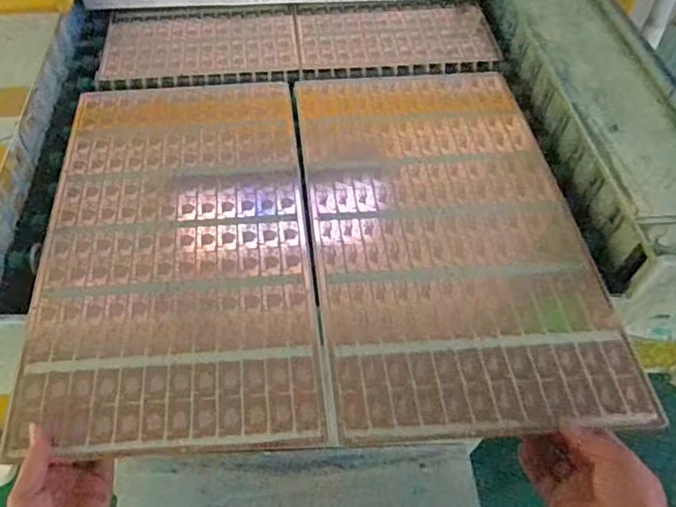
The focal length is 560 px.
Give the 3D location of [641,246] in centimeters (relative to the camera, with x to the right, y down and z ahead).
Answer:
(30.6, -0.9, 61.7)

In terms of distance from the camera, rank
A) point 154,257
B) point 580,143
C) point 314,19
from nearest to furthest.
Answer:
point 154,257
point 580,143
point 314,19

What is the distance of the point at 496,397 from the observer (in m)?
0.56

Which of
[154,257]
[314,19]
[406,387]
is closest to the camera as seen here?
[406,387]

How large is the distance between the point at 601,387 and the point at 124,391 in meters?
0.46

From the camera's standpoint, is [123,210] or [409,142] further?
[409,142]

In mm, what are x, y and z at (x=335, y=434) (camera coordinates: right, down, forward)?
(-5, 165, 526)

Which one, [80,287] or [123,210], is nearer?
[80,287]

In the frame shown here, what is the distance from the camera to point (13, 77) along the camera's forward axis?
68.1 centimetres

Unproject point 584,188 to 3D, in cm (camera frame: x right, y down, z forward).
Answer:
(29.7, -8.0, 72.7)

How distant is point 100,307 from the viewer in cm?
57.3

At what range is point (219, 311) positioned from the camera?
1.922 feet

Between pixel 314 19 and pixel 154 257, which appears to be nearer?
pixel 154 257

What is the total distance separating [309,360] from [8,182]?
0.41 meters

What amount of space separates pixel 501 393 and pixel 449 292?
115 mm

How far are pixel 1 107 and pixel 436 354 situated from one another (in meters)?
0.59

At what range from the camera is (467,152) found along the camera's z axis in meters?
0.75

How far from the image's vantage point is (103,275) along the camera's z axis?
59.3cm

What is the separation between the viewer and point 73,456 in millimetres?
487

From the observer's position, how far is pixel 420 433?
53.8 cm

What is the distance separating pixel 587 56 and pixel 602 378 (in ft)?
1.50

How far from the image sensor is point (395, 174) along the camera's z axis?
28.16 inches

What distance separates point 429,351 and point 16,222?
0.50 meters
